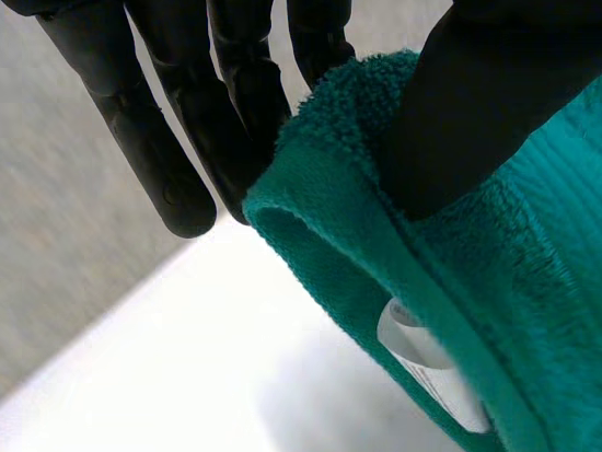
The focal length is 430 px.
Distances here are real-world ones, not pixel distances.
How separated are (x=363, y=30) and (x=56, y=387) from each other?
72.5cm

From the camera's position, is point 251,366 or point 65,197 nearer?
point 251,366

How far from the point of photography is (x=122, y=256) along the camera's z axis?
647mm

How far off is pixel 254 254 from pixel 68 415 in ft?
0.840

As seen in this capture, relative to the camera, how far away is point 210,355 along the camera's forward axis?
37.4 cm

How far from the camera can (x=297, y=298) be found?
36.7 cm

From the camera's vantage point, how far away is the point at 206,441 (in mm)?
290

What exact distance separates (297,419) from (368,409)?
47 millimetres

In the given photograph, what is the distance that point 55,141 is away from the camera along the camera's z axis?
58.5cm

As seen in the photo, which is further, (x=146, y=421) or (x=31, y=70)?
(x=31, y=70)

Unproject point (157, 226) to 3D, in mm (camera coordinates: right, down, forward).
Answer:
(-221, 0, 662)

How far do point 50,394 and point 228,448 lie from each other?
0.358 metres

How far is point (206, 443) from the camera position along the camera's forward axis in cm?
28.9

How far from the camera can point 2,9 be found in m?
0.538

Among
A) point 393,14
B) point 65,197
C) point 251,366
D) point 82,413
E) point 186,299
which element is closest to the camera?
point 251,366

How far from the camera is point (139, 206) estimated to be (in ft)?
2.120

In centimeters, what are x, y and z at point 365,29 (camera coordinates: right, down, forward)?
(11.4, -35.0, 76.1)
